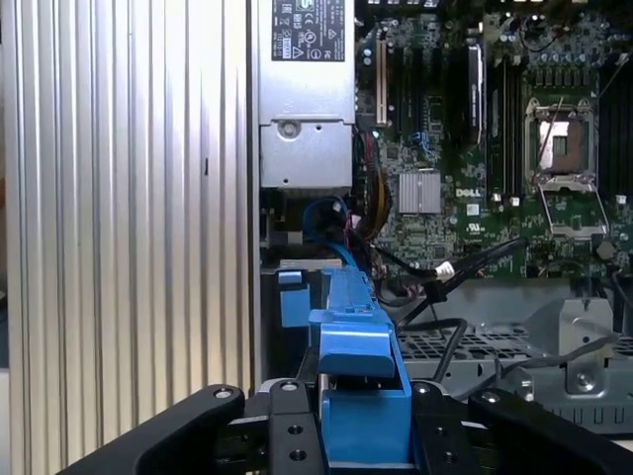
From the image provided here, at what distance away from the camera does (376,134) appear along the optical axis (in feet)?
1.335

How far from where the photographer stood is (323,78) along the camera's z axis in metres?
0.265

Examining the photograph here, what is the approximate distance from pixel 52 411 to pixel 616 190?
26.07 inches

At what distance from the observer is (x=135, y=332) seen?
17.16 inches

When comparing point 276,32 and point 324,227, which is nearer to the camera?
point 276,32

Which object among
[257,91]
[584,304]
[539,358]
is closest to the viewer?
[257,91]

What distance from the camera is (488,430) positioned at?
0.353ft

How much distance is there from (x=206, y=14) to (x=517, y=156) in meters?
0.371

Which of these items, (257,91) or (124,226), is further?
(124,226)

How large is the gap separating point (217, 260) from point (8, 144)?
0.261 metres

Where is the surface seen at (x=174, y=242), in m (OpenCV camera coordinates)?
(-0.158, 0.001, 0.431)

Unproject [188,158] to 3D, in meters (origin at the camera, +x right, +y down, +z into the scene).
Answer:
(-0.142, -0.091, 0.430)

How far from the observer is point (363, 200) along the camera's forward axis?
0.383 meters

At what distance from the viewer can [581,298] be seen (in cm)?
34.8

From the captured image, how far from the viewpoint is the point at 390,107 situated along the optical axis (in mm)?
400

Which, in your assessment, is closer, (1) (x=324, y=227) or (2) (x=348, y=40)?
(2) (x=348, y=40)

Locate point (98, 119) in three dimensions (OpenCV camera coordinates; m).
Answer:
(-0.240, -0.134, 0.425)

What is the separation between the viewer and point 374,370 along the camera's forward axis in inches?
4.31

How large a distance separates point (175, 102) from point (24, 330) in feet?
0.997

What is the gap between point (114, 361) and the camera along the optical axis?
431mm

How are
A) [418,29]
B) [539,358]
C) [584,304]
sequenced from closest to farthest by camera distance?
[539,358], [584,304], [418,29]

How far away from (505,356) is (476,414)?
10.81 inches

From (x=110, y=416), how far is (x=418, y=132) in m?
0.458
